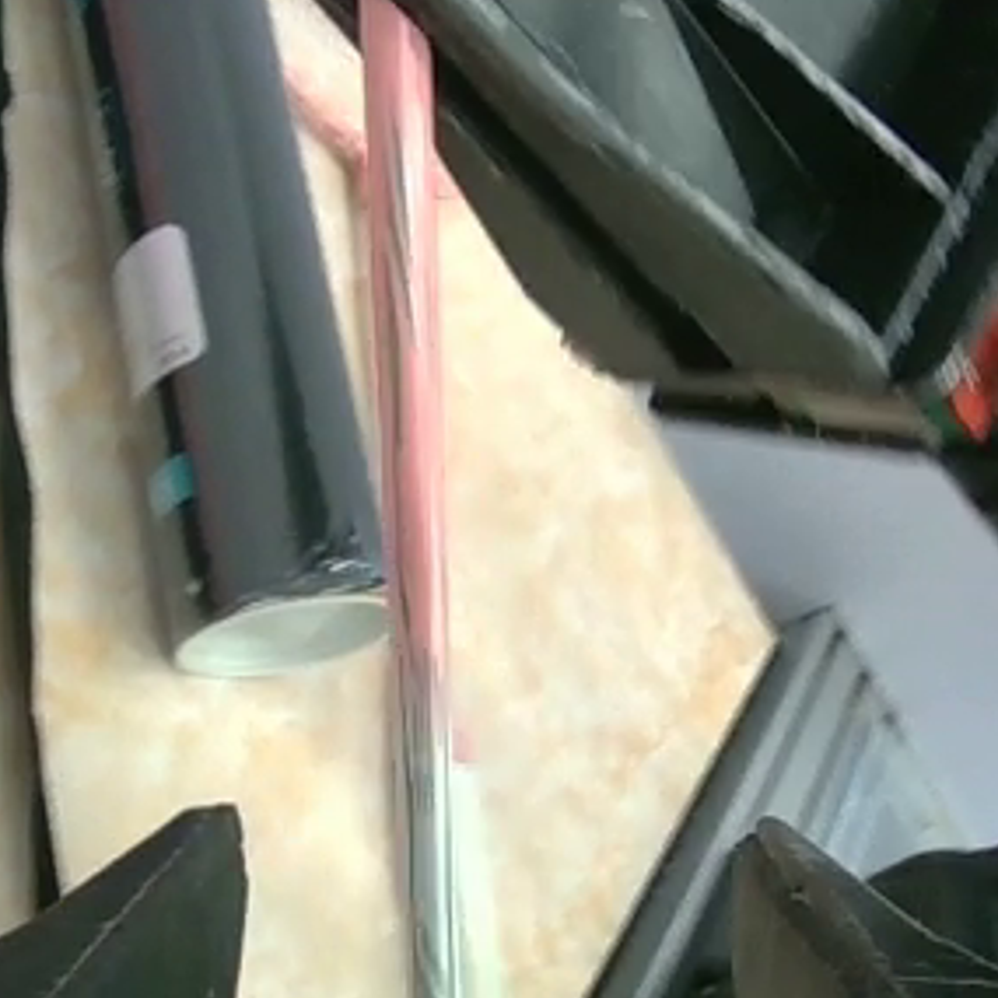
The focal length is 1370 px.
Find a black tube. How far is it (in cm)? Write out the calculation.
Position in the image: (246, 414)
Endpoints: (117, 261), (318, 232)
Apparent span = √((318 - 117)² + (261 - 232)²) = 203 px
Physical span ≈ 6.0 cm
Depth = focal length · physical span / apparent span = 1370 · 6.0 / 203 = 40.5 cm
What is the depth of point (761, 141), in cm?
15.4
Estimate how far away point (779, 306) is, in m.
0.151
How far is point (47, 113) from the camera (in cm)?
43.2
